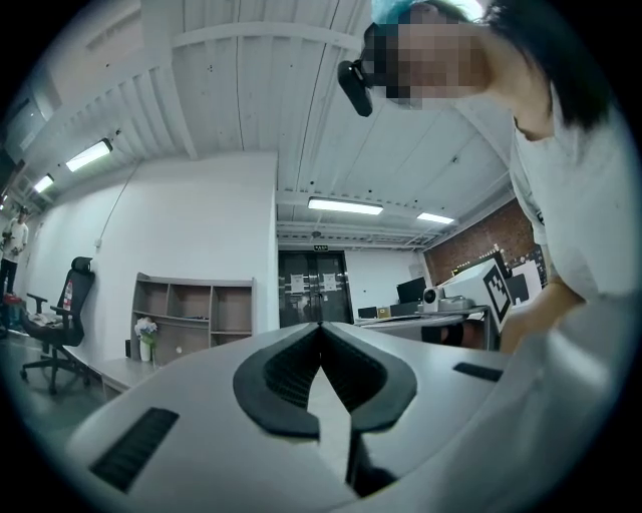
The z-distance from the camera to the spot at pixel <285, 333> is 9.0 cm.
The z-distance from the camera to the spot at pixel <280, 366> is 6.7 cm.
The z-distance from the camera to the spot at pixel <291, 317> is 325.5 cm.
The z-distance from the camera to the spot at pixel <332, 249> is 392.2 cm.
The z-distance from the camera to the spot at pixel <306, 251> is 384.5 cm.
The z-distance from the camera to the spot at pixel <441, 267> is 373.7 cm.
